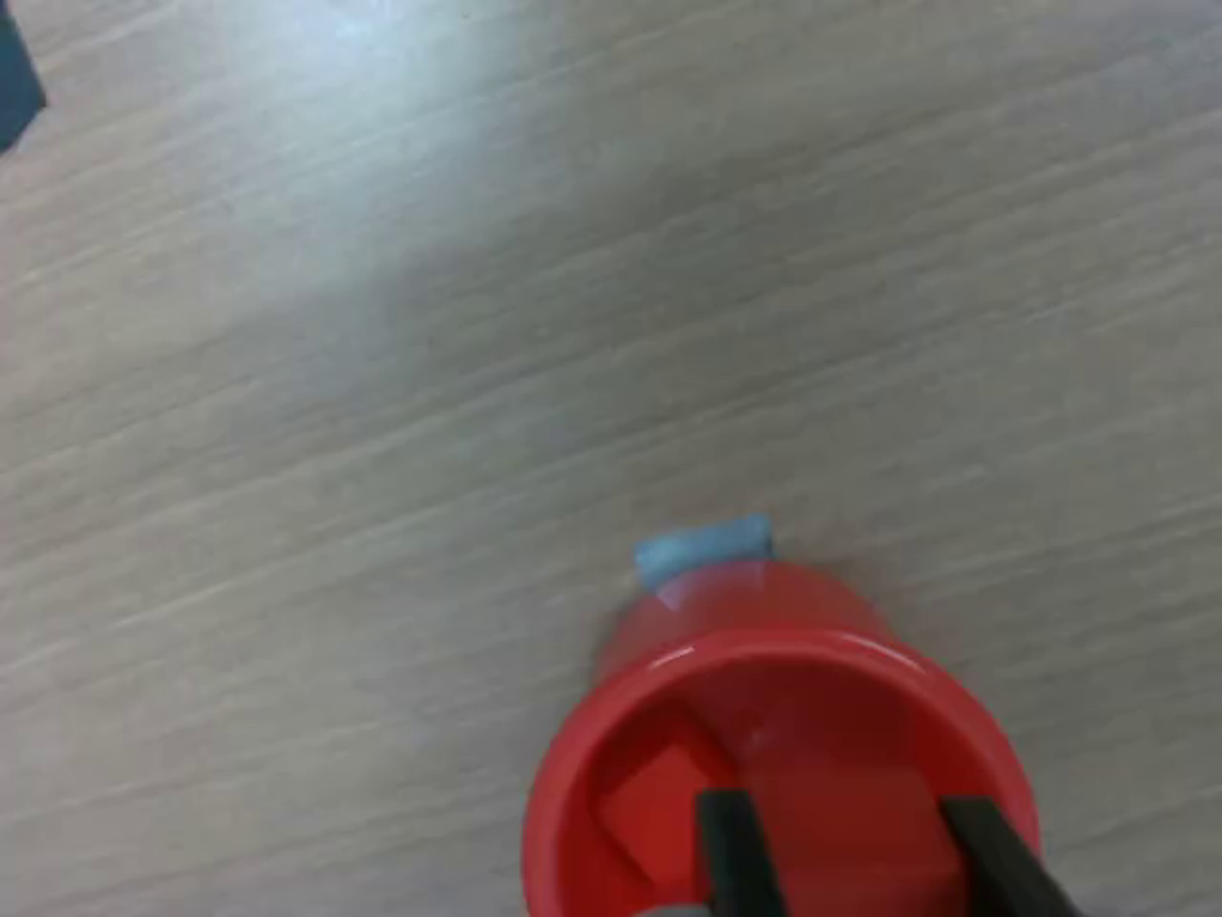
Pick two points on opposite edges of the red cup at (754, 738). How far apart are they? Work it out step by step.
Actual span ≈ 8.0 cm
Edge pixels: (556, 738), (1005, 738)
Span in the image = 1005 − 556 = 449 px
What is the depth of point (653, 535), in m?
0.282
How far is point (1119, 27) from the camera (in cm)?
25.7
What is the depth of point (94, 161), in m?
0.270
